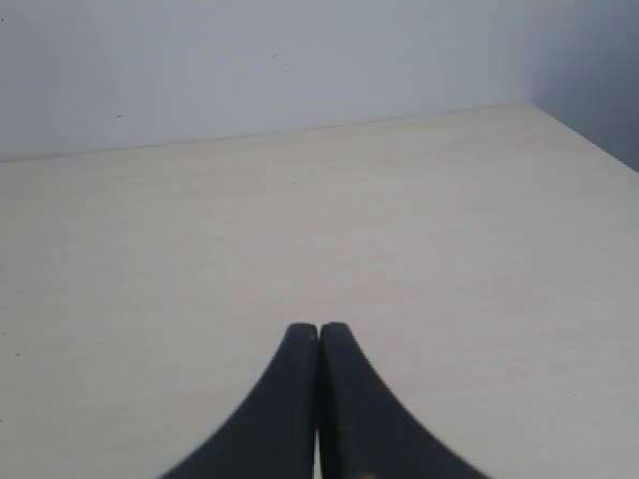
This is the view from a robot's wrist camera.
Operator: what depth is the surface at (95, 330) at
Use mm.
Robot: 385 millimeters.
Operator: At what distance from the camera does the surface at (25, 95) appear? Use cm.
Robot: 58.8 centimeters.
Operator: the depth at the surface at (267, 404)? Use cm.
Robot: 8.4 centimeters.
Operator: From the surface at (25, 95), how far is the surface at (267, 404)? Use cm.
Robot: 62.7 centimeters.
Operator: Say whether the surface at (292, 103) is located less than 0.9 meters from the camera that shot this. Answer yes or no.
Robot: Yes.
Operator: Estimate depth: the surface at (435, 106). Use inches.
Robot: 26.1 inches.
